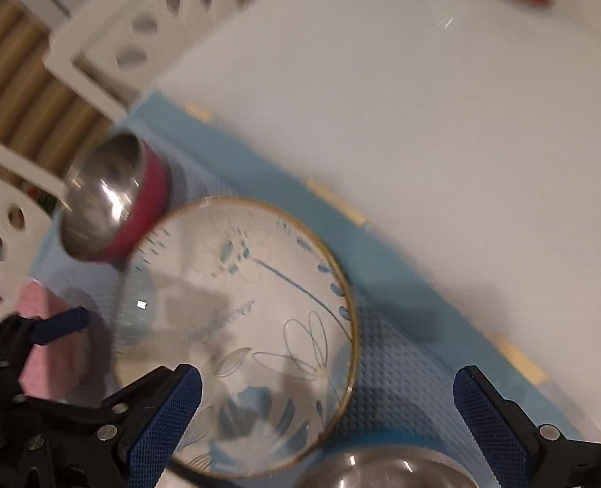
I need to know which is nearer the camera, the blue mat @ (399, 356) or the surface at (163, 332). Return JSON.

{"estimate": "blue mat @ (399, 356)"}

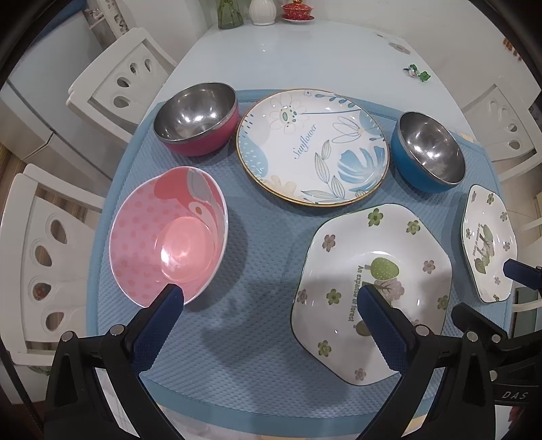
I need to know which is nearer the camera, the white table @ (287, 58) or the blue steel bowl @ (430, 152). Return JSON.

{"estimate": "blue steel bowl"}

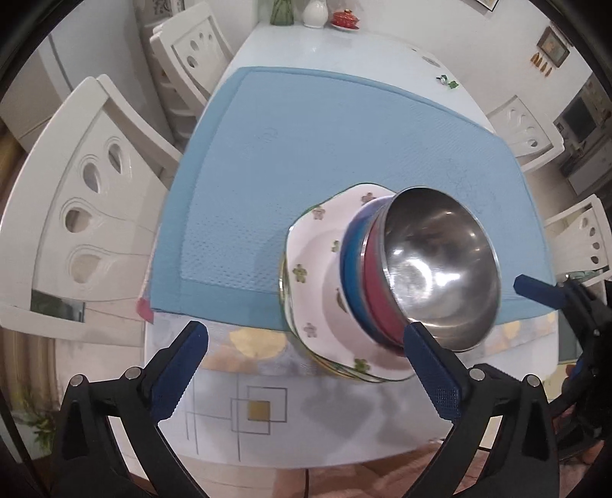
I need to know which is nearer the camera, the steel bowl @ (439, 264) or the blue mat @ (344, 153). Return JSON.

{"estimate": "steel bowl"}

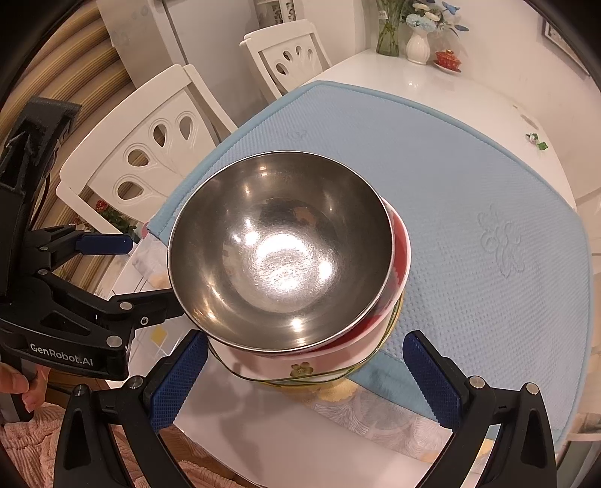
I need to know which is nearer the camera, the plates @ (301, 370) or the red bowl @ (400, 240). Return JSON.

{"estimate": "red bowl"}

